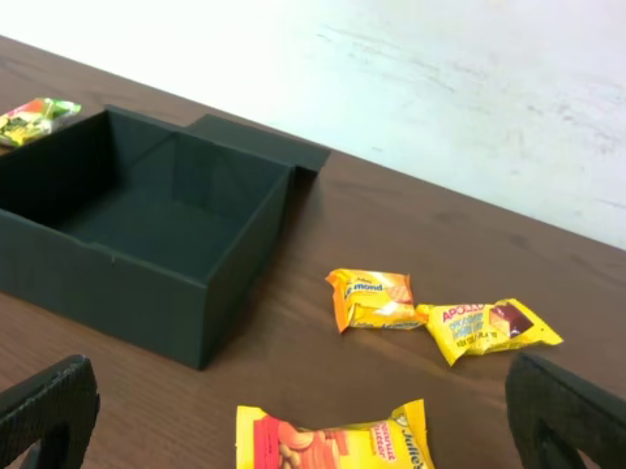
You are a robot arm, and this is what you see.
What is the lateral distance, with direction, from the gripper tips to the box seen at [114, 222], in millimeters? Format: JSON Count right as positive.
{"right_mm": -171}

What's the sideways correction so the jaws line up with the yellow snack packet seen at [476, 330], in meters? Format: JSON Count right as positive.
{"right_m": 0.145}

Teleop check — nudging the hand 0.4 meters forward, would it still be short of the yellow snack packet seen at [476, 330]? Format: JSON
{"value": false}

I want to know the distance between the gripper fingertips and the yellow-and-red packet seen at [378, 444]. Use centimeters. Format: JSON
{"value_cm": 16.9}

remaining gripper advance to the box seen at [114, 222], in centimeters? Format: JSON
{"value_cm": 29.0}

